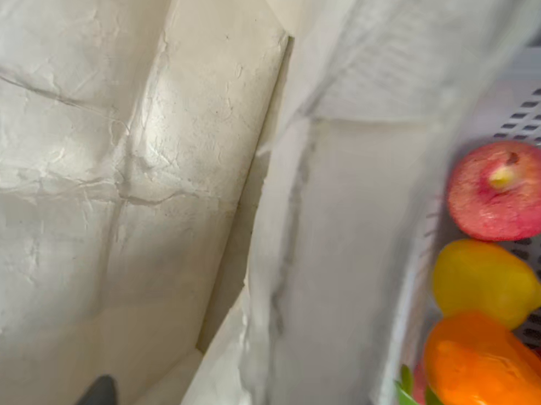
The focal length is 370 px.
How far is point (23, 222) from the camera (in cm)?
19.3
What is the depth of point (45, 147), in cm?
18.8
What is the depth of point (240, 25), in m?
0.242
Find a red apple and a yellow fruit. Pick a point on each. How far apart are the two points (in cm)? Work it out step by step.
Red apple: at (502, 192), depth ≈ 21.2 cm
Yellow fruit: at (480, 279), depth ≈ 21.4 cm
Gap in the image plane ≈ 4.8 cm
Depth gap = 21.4 − 21.2 = 0.2 cm
Straight-line distance = √(gap in the image plane² + depth gap²) = √(4.8² + 0.2²) = 4.8 cm
